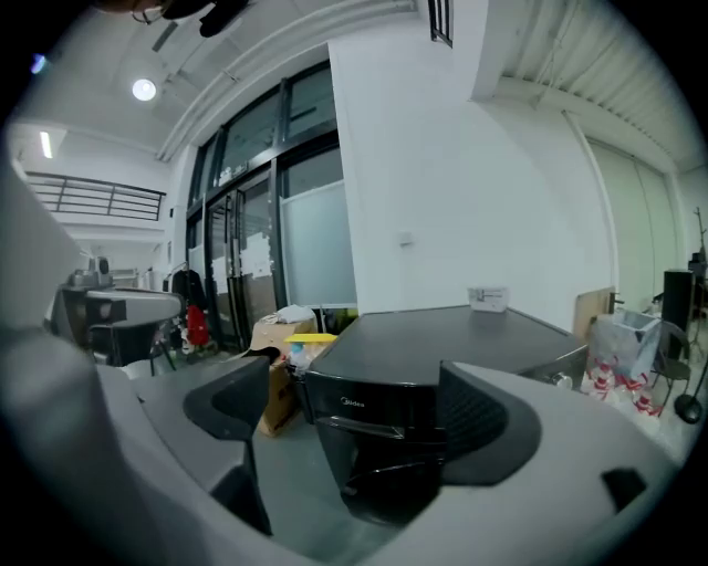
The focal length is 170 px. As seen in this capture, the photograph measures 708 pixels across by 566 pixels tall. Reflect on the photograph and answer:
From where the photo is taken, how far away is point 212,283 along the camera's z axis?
2.22 m

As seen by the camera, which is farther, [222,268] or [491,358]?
[222,268]

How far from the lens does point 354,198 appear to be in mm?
1142

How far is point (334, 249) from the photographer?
5.251 ft

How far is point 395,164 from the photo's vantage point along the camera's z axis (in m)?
1.04

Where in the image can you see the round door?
(382, 488)

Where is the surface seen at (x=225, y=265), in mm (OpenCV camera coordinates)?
(-1859, -210, 2059)

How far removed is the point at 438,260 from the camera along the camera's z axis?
1.01 m

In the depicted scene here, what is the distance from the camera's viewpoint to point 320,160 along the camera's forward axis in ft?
5.43

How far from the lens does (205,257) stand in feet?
7.14

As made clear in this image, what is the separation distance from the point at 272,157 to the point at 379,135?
139.4 centimetres

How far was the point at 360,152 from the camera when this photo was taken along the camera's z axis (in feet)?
3.63

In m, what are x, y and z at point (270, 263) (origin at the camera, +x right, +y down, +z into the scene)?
(-0.964, -0.193, 1.807)

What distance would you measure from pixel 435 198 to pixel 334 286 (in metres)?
1.15

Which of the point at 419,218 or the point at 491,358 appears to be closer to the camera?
the point at 491,358

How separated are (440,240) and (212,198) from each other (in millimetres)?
3243

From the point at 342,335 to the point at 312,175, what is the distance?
186.7 centimetres

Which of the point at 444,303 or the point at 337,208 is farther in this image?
the point at 337,208
